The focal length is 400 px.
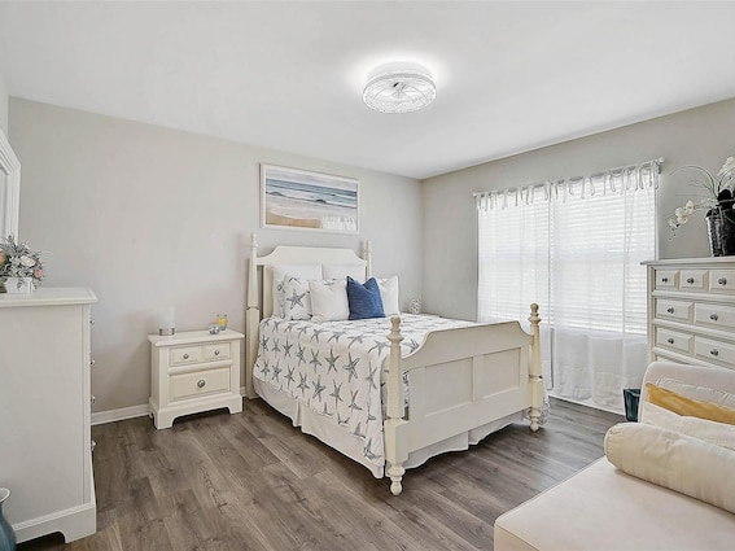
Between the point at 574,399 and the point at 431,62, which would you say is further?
the point at 574,399

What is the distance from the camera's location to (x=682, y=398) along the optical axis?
1.42 m

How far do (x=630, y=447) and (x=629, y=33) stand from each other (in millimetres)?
2019

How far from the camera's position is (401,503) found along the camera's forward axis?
202 centimetres

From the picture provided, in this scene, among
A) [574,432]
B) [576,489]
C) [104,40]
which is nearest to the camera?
[576,489]

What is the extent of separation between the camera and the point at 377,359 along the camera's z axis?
227 cm

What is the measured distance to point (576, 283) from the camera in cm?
365

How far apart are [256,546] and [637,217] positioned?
3.51 metres

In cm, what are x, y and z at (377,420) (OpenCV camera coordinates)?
(6, 81, 221)

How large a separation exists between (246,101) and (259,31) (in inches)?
34.7

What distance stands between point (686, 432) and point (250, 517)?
184 centimetres

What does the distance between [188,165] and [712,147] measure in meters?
4.10

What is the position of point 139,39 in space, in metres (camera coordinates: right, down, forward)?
(-1.21, -1.25, 2.11)

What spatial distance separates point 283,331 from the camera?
130 inches

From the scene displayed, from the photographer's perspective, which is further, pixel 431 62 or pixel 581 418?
pixel 581 418

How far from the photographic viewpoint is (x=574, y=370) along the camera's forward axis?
11.9ft

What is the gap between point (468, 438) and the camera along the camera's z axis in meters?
2.62

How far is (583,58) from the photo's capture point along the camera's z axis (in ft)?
7.52

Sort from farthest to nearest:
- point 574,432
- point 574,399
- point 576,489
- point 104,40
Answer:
point 574,399 > point 574,432 > point 104,40 > point 576,489

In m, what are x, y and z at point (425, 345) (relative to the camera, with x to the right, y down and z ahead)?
(0.33, 0.40, 2.26)

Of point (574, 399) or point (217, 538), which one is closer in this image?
point (217, 538)

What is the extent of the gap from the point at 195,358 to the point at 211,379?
23cm

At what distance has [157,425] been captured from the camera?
118 inches
